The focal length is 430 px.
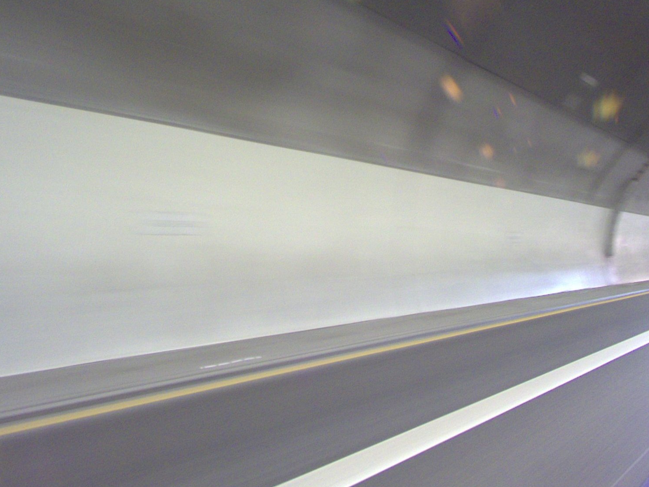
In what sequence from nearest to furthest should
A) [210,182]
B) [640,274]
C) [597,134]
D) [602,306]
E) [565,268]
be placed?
[210,182]
[602,306]
[597,134]
[565,268]
[640,274]

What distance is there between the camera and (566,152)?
1273cm

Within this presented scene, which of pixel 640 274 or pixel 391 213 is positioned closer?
pixel 391 213

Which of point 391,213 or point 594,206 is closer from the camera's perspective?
point 391,213

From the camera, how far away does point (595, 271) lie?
1630 cm

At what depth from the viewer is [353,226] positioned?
27.7 feet

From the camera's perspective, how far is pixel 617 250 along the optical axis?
17.7 meters

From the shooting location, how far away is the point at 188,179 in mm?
6274

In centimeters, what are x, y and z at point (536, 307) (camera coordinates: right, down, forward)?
(495, 145, 1009)

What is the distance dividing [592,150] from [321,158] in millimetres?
10446

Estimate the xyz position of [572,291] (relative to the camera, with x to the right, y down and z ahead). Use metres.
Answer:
(8.07, 1.50, 14.07)

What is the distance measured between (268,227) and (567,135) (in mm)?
9607

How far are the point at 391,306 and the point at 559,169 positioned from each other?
7838 millimetres

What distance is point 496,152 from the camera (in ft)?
35.3

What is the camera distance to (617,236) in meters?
17.6

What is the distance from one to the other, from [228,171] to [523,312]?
6929mm

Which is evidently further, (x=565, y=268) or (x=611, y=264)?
(x=611, y=264)

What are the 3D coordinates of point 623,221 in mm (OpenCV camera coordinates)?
(12697, -901, 18310)

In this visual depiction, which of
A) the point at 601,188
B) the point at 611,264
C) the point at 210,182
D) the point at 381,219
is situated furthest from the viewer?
the point at 611,264

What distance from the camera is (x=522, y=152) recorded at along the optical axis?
450 inches

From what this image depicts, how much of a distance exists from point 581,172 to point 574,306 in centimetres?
527

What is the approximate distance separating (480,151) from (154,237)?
7.76 m

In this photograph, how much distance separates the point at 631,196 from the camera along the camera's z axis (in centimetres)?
1783
